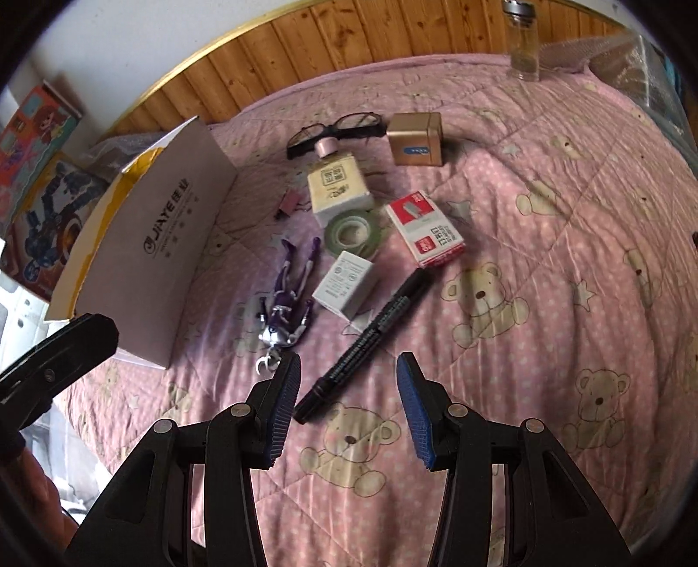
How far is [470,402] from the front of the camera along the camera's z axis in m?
0.142

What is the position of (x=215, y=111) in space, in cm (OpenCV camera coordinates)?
(-36.2, -49.5, 56.3)

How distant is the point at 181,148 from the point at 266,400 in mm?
325

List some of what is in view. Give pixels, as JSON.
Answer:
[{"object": "glass jar", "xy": [526, 39]}]

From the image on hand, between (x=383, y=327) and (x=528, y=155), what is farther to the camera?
(x=528, y=155)

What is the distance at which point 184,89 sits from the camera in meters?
0.482

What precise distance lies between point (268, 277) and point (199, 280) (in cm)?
10.2

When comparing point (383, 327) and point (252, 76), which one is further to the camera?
point (252, 76)

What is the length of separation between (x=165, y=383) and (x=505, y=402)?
0.301 meters

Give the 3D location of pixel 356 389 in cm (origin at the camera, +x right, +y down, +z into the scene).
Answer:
(0.7, 6.6, 16.9)

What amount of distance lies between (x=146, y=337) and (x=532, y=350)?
1.041ft

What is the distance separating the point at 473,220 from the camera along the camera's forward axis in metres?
0.204

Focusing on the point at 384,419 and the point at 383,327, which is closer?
the point at 384,419

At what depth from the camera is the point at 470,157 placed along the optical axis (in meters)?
0.236

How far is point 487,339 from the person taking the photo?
15.7 centimetres

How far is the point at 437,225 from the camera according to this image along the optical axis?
0.190m

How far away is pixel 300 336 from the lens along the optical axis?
202mm

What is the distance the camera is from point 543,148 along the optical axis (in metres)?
0.218
